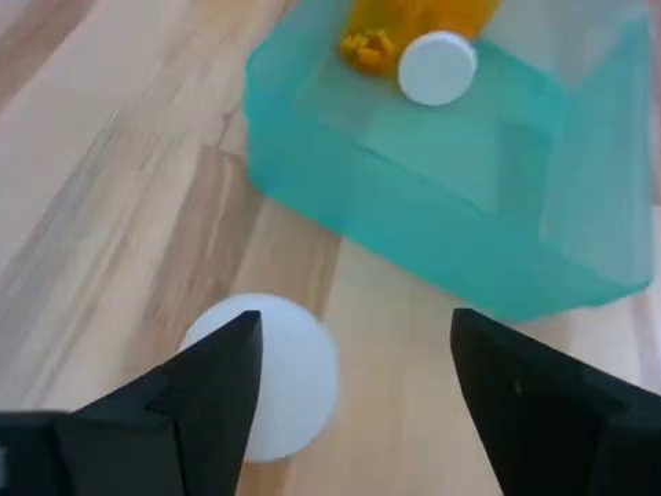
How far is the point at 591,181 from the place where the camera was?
10.62 inches

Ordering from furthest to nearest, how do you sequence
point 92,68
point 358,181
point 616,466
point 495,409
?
point 92,68, point 358,181, point 495,409, point 616,466

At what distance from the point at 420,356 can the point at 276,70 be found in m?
0.156

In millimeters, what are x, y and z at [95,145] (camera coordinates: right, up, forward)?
(-117, 51, 218)

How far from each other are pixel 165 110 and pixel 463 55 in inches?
6.80

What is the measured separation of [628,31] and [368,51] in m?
0.190

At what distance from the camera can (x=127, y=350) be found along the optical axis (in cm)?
17.7

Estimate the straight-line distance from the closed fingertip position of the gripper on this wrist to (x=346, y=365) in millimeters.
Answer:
98

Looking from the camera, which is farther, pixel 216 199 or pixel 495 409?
pixel 216 199

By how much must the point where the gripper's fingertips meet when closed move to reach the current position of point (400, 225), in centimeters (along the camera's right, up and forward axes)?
(2.4, 3.1, 9.6)

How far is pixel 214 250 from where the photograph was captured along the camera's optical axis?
0.210 meters

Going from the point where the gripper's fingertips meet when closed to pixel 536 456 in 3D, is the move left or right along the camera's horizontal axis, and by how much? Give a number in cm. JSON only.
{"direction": "right", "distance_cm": 2.6}

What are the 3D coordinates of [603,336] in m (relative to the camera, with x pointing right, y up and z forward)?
(0.156, -0.051, 0.255)

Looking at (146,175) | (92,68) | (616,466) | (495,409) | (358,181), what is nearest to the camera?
(616,466)

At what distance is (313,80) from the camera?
0.286 meters

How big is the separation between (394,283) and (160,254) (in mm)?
115

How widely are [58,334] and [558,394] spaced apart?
17.7 centimetres

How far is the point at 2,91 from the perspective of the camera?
0.711ft

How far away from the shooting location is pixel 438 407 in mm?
205

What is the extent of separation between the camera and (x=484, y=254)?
198 mm

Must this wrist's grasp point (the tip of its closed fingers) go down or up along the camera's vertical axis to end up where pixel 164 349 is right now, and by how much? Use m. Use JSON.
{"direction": "down", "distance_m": 0.021}

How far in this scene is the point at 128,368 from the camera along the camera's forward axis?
0.571 feet

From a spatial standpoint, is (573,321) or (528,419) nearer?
(528,419)

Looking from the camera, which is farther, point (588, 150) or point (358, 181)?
point (588, 150)

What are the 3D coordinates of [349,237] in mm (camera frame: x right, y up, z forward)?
(9, 5, 232)

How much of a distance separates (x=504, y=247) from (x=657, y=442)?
0.477 ft

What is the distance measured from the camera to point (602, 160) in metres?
0.272
